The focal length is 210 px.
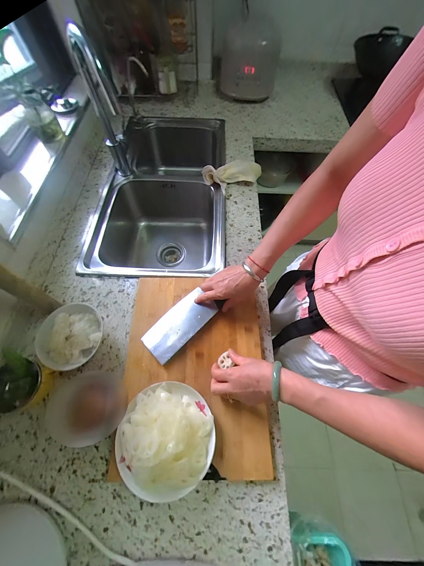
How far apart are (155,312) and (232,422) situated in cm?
27.8

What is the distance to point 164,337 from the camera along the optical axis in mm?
462

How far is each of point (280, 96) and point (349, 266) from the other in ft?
3.75

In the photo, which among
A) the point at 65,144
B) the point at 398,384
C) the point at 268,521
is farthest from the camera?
the point at 65,144

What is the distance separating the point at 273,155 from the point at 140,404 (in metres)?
1.19

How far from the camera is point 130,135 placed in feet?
2.78

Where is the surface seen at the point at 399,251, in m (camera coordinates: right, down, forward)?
(0.168, -0.028, 0.188)

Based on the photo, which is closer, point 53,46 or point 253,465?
point 253,465

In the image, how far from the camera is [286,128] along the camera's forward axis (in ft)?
2.88

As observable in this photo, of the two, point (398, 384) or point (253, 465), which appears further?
point (253, 465)

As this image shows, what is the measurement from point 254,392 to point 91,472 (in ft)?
1.11

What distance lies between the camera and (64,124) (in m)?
0.66

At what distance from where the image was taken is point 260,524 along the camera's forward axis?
1.198 feet

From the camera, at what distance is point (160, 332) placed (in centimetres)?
46.8

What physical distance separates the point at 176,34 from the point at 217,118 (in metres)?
0.28

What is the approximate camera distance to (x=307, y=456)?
3.475 ft

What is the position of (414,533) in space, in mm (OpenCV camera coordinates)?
(898, 1109, 936)

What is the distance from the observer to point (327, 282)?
30.6 centimetres

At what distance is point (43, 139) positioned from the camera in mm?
611

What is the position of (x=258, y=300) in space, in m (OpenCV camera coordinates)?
(0.120, 0.044, 0.540)

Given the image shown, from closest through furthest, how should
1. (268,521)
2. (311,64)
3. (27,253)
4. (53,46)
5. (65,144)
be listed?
1. (268,521)
2. (27,253)
3. (65,144)
4. (53,46)
5. (311,64)

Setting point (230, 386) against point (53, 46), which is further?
point (53, 46)

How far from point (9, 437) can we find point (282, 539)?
0.53 meters
